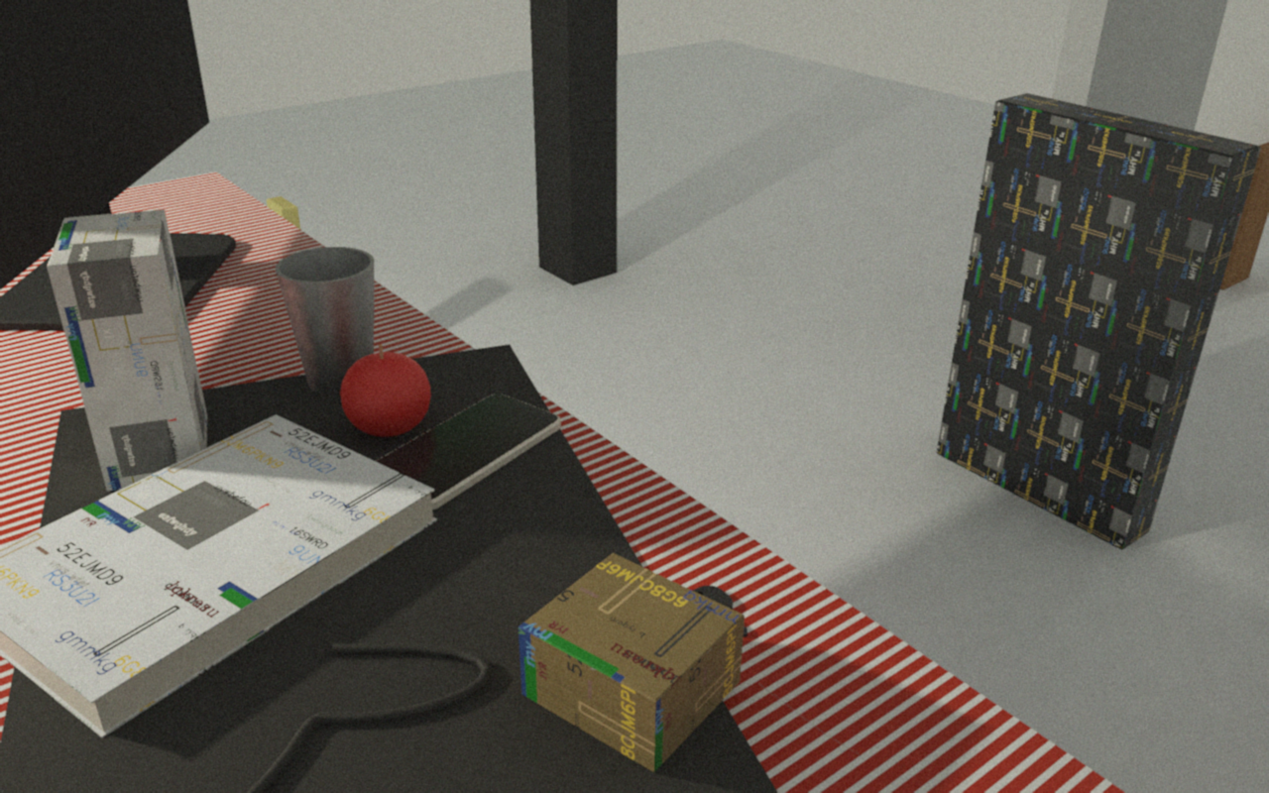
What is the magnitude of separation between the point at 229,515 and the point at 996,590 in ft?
5.591

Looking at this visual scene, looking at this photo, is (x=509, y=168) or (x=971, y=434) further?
(x=509, y=168)

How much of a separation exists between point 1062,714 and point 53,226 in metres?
1.615

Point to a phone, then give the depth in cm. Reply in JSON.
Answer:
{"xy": [471, 445], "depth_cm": 77.9}

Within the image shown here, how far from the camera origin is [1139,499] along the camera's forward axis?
6.979 feet

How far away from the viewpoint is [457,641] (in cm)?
61.2

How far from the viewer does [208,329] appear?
37.97 inches

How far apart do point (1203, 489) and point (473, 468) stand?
211.5 cm

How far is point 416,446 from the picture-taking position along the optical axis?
2.548ft

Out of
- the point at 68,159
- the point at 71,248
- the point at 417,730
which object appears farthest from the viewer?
the point at 68,159

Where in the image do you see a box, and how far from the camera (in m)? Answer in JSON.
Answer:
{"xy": [632, 658], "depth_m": 0.533}

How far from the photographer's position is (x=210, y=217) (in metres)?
1.215

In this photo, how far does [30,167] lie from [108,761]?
1.825 ft

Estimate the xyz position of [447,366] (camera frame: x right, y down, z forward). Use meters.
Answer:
(-0.154, -0.025, 0.903)

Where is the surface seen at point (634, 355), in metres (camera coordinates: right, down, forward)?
(-0.001, -0.109, 2.914)

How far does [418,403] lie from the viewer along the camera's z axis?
0.784m

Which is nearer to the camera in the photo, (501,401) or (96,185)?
(501,401)

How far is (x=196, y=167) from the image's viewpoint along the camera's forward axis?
14.155 feet

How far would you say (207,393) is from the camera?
859 millimetres
